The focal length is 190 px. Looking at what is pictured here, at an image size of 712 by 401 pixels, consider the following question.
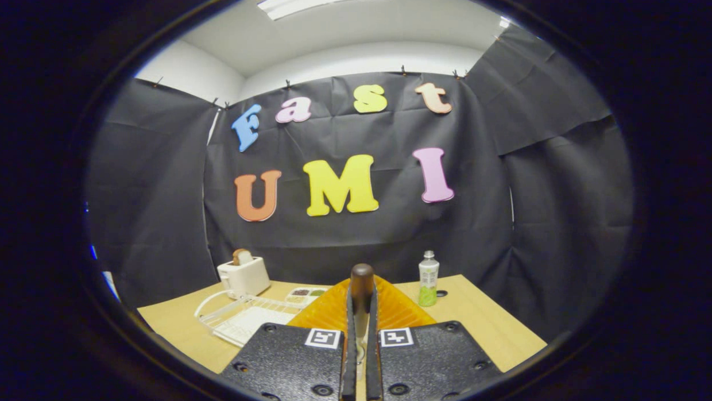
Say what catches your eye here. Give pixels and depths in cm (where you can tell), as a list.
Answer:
- pale wooden table (495, 327)
- white wire dish rack (242, 318)
- white toaster (243, 276): 53.2 cm
- small bottle (428, 279): 46.8 cm
- orange ribbed plate (400, 309)
- spoon (362, 278): 10.4 cm

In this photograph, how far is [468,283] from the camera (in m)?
0.544

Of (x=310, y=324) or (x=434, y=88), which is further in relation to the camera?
(x=434, y=88)

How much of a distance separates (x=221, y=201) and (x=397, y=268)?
3.553 ft

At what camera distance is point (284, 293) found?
0.636 meters

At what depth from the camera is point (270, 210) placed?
35.47 inches

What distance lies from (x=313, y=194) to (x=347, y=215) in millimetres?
206

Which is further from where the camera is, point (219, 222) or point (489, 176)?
point (219, 222)

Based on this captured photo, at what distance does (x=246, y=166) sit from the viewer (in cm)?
93.9

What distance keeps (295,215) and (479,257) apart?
0.971 metres

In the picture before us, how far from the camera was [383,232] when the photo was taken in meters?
0.836

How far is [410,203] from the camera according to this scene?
84.0cm

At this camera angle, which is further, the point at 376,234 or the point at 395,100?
the point at 395,100

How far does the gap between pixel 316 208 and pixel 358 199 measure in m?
0.210

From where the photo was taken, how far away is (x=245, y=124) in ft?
3.206

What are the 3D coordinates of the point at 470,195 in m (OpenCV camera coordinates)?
(0.576, -0.032, 0.806)

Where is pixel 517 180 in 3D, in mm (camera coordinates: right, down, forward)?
(803, -121, 649)

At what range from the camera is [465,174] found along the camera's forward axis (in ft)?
2.696
